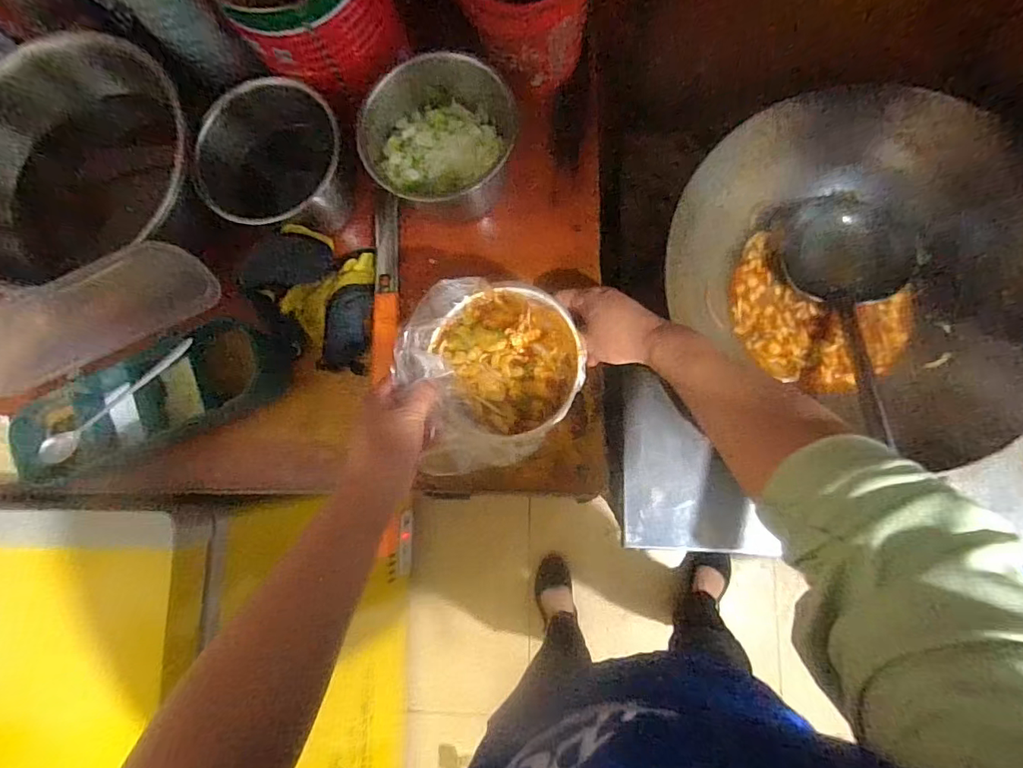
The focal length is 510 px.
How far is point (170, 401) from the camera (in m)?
0.502
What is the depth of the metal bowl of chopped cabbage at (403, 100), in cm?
53.6
